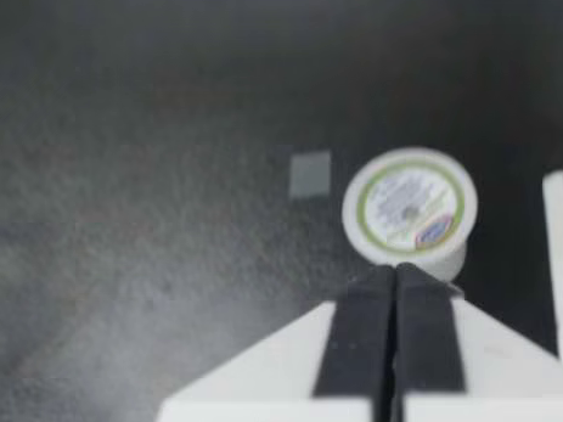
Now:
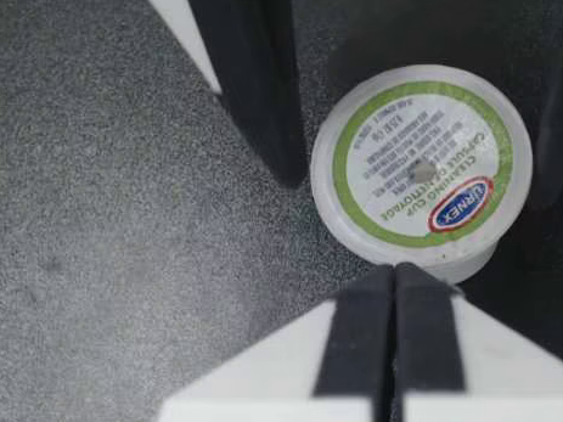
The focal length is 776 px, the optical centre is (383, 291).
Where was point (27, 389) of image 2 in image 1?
[152, 367]
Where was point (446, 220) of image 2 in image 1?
[425, 240]
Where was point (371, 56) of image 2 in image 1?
[378, 146]
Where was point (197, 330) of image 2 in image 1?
[266, 324]
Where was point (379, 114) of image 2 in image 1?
[385, 180]
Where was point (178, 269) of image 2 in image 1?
[252, 286]
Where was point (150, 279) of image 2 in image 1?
[233, 293]
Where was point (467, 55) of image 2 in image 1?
[442, 143]
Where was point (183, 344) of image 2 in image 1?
[257, 334]
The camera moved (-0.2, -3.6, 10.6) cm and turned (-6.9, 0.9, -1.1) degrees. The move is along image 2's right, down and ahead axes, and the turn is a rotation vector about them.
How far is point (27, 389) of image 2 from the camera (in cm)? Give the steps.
In image 1: (152, 367)
Lens distortion: small
With the camera's turn undone = (152, 367) rotated by (6.9, -0.9, 1.1) degrees = (139, 269)
Parallax in y = 269 - 389 = -120 px
Pixels from centre = 269 - 291 = -22 px
Depth = (focal length · move down - pixels from centre · move ahead) / parallax = (776 · (-3.6) - (-22) · 10.6) / (-120) = (-2793.6 - (-233.2)) / (-120) = -2560.4 / (-120) = 21.3 cm
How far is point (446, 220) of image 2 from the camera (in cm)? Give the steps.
In image 1: (425, 240)
Lens distortion: small
With the camera's turn undone = (425, 240) rotated by (6.9, -0.9, 1.1) degrees = (415, 146)
Parallax in y = 146 - 220 = -74 px
Pixels from centre = 146 - 291 = -145 px
Depth = (focal length · move down - pixels from centre · move ahead) / parallax = (776 · (-3.6) - (-145) · 10.6) / (-74) = (-2793.6 - (-1537)) / (-74) = -1256.6 / (-74) = 17.0 cm
